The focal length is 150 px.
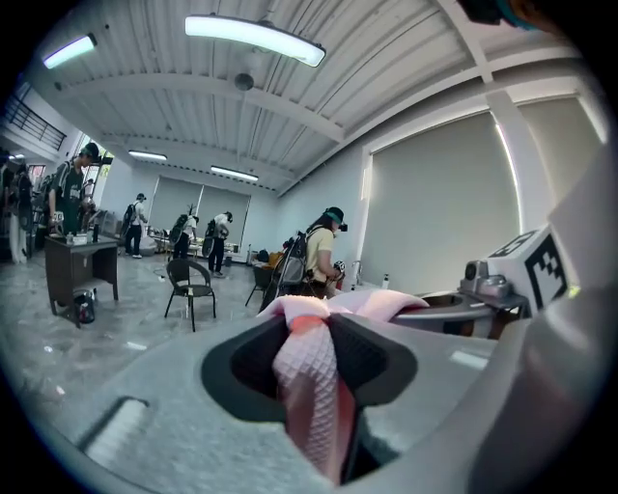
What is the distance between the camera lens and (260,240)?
14.790 feet

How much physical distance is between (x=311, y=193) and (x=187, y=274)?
2.62m

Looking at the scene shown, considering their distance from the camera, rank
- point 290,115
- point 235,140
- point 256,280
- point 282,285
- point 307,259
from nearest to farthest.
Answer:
point 282,285
point 307,259
point 290,115
point 256,280
point 235,140

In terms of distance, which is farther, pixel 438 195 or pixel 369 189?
pixel 369 189

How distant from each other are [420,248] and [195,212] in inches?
212.21

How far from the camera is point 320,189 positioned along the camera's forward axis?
106.29 inches

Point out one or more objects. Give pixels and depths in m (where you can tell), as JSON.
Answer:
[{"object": "cloth", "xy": [312, 371]}, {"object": "black chair", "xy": [188, 286], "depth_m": 1.314}]

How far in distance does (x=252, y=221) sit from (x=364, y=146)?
3751 mm

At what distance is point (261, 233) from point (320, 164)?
277.8 centimetres

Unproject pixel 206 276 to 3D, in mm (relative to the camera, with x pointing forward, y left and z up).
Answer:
(1543, 1266, -422)

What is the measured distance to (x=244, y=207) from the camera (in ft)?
14.38

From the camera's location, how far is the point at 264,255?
4.20 metres

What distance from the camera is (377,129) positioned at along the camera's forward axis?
1538mm

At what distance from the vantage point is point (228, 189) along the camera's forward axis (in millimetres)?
4088

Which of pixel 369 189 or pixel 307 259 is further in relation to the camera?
pixel 369 189

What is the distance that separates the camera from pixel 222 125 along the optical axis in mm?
1926

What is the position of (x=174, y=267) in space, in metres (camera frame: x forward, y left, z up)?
(1.242, 1.479, -0.281)

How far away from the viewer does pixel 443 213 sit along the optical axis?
3.170 ft
